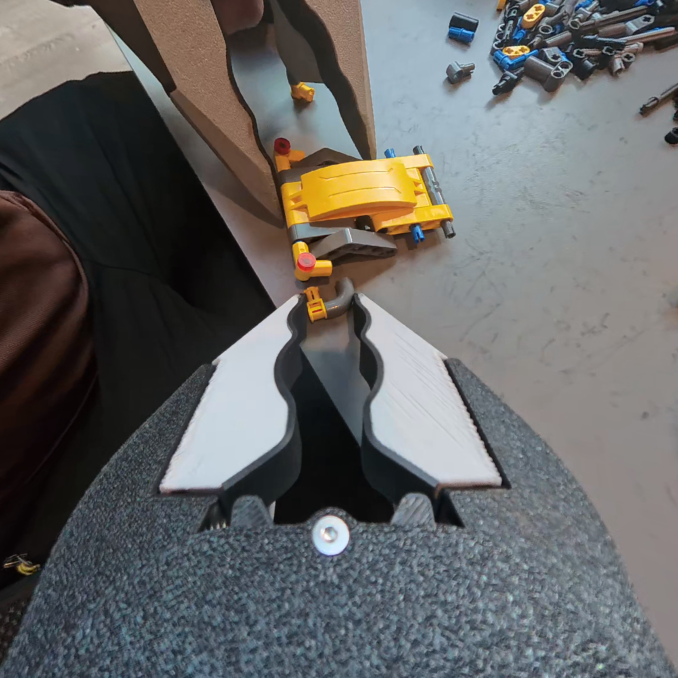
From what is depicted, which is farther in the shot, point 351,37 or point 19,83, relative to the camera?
point 19,83

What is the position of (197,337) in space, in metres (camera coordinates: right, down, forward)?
(-0.117, -0.002, 0.261)

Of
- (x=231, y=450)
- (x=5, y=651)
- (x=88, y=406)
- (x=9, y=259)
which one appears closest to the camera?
(x=231, y=450)

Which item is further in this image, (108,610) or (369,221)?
(369,221)

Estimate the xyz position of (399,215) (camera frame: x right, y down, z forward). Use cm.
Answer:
(2.8, -5.8, 14.8)

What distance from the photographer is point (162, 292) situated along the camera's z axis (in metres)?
0.294

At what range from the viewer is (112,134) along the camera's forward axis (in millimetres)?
325

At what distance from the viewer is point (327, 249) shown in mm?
143

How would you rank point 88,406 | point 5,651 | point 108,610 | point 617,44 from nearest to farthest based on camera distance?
1. point 108,610
2. point 5,651
3. point 617,44
4. point 88,406

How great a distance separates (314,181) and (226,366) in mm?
96

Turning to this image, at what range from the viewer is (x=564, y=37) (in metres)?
0.186

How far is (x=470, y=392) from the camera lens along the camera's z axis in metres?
0.086

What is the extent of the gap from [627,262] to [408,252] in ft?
0.337

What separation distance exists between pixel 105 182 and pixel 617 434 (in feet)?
1.434

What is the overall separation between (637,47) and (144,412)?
38.4cm

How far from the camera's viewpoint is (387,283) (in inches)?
6.17

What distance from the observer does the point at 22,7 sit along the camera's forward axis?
1.329 metres

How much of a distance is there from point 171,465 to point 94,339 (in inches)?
9.15

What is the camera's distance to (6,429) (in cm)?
18.9

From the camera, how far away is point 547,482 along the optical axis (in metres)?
0.066

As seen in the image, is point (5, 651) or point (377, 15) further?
point (377, 15)

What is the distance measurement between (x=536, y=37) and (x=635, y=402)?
0.213 meters

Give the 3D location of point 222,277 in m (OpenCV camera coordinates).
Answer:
(-0.135, -0.071, 0.362)
